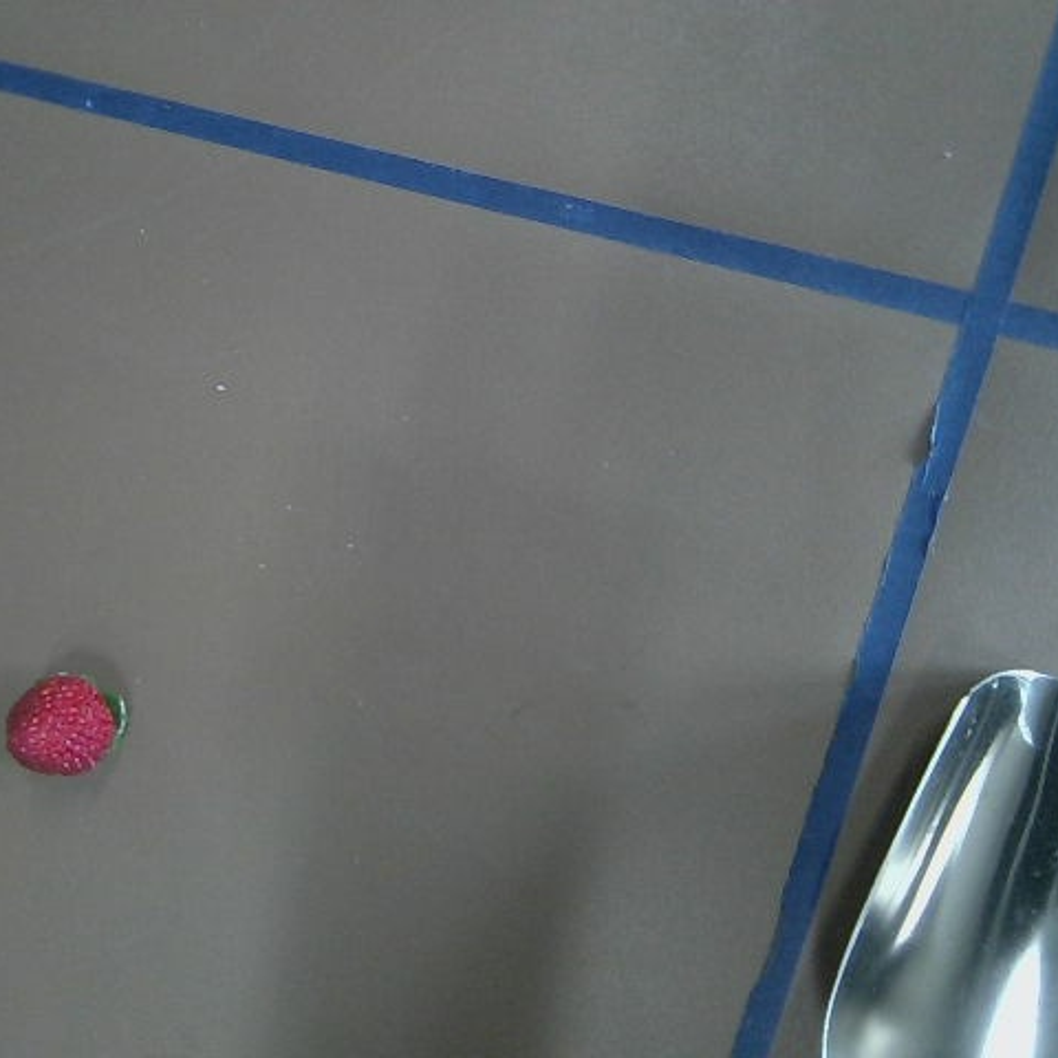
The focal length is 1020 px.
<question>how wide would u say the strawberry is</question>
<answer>Roughly 3.1 centimeters.</answer>
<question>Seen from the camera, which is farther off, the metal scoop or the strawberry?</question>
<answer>The strawberry, by depth.</answer>
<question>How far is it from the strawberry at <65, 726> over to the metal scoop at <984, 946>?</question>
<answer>About 26.5 centimeters, straight-line.</answer>
